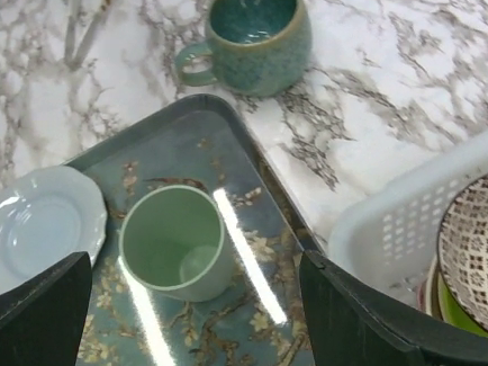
Q1. A bar sliding in from the right side of the image would reach which one last, the pale green cup or the dark teal handled mug?
A1. the pale green cup

Q2. Keeping the dark teal handled mug visible while masking the pale green cup, from which side of the image should a card slide in: left or right?
A2. left

